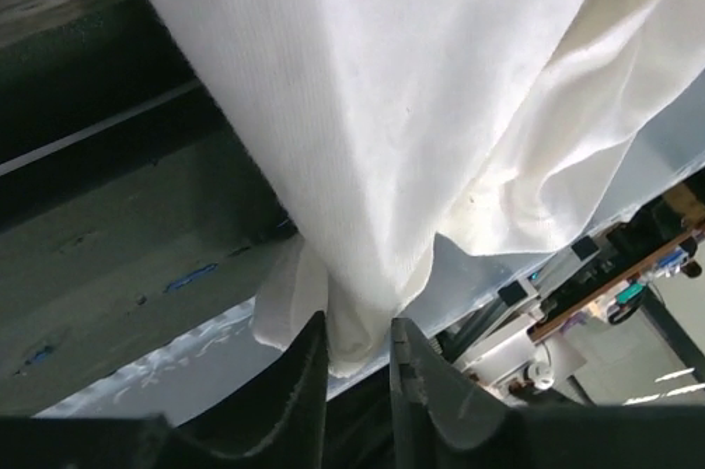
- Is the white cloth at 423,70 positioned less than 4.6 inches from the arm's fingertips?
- Yes
